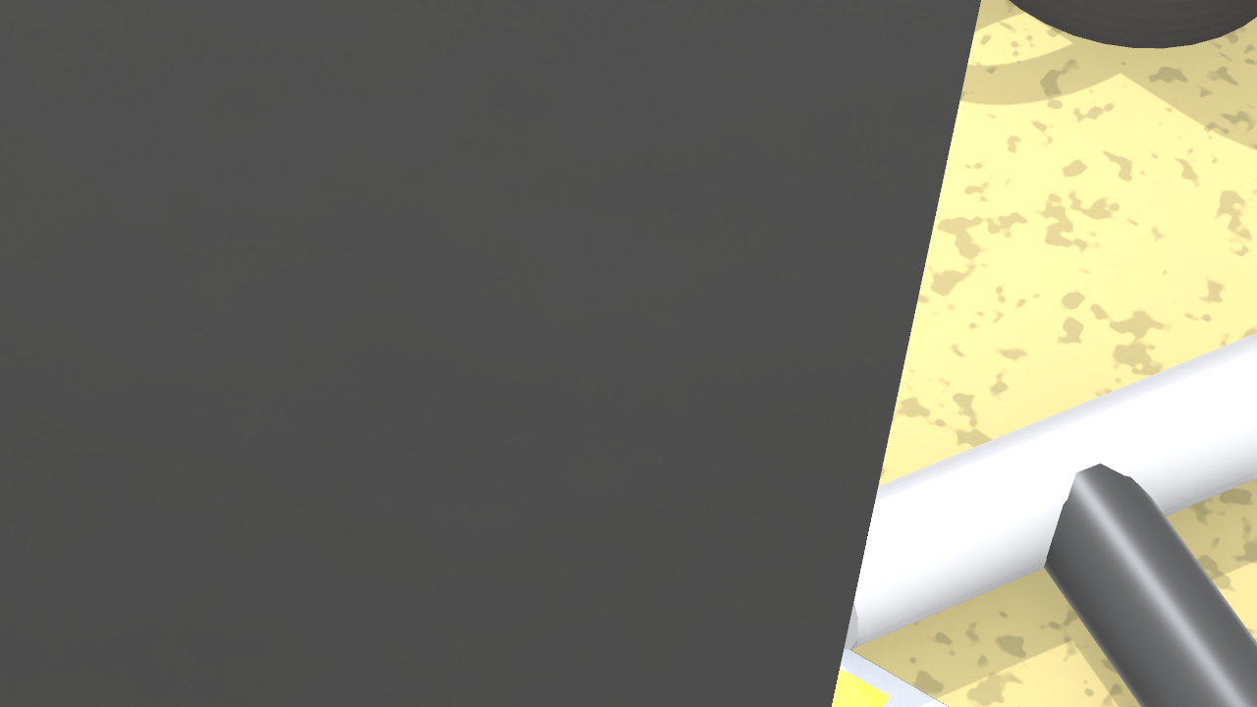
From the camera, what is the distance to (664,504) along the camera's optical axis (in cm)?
50.2

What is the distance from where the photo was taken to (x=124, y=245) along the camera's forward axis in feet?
1.489

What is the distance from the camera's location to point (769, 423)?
1.600ft

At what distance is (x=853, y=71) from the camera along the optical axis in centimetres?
43.1

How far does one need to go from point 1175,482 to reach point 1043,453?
2.8 centimetres

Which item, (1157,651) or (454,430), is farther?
(1157,651)

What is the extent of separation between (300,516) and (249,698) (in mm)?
49

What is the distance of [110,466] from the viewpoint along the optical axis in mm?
492

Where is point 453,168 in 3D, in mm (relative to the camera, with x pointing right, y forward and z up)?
(-22, 443, 23)

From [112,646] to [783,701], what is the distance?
10.1 centimetres

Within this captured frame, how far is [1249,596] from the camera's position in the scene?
71.3 cm

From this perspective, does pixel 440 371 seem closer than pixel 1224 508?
Yes

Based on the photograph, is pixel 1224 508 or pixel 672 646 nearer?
pixel 672 646

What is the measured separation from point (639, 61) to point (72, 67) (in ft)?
0.221

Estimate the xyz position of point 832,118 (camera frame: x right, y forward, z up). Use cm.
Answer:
(2.5, 43.8, 2.9)

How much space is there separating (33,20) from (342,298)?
0.063m

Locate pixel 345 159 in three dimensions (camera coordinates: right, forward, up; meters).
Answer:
(-0.035, 0.441, 0.024)

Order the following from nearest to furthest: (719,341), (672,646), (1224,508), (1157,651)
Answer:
(719,341), (672,646), (1157,651), (1224,508)

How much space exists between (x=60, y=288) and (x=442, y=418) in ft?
0.184

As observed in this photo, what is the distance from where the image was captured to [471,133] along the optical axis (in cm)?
43.8

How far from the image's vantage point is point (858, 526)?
50.8cm

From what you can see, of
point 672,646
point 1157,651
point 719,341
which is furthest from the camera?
point 1157,651

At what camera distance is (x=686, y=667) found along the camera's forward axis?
53.6cm
